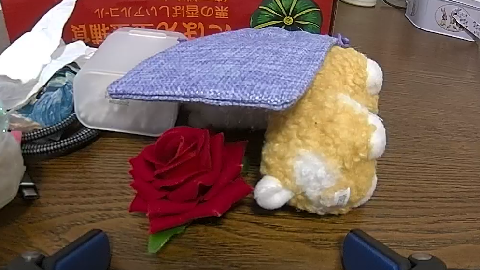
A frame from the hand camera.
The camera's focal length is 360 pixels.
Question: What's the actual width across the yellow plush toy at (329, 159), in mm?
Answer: The estimated width of the yellow plush toy at (329, 159) is 53 millimeters.

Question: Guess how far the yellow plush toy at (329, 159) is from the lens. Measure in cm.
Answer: The yellow plush toy at (329, 159) is at a depth of 14.6 centimeters.

